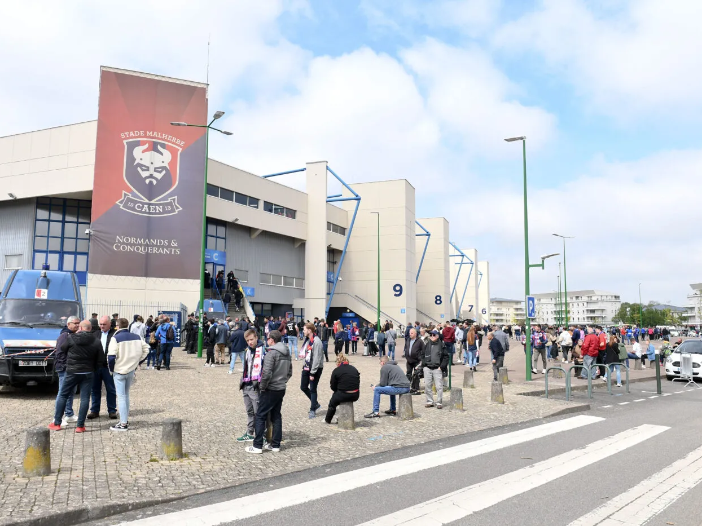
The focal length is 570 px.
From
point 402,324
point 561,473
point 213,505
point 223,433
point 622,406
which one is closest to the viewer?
point 213,505

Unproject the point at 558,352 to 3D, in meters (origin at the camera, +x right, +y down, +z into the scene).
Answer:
(9.78, 4.19, 26.89)

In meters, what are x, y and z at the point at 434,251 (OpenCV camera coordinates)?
(9.52, -1.35, 65.17)

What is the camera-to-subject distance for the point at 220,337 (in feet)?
62.3

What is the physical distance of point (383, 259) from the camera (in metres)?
52.4

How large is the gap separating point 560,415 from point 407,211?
42296 millimetres

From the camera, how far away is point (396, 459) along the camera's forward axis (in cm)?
754

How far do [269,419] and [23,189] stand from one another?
31.7 m

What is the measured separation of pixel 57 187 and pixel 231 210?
10602 mm

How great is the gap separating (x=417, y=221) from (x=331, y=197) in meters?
20.0

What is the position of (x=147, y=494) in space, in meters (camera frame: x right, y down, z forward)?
(-2.03, 2.31, 5.63)

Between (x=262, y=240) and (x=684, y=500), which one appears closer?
(x=684, y=500)

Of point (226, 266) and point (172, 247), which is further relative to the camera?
point (226, 266)

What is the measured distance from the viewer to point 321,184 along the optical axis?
4490cm

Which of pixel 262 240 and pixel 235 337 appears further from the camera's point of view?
pixel 262 240

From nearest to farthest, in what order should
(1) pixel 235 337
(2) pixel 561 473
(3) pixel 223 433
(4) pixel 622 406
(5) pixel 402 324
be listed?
1. (2) pixel 561 473
2. (3) pixel 223 433
3. (4) pixel 622 406
4. (1) pixel 235 337
5. (5) pixel 402 324

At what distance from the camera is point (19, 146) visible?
3345cm

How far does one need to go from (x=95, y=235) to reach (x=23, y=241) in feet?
22.9

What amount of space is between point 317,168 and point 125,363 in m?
37.4

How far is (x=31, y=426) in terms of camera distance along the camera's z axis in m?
8.75

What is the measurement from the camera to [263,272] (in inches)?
1672

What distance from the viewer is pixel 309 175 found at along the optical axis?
45357mm

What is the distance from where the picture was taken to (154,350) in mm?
17726
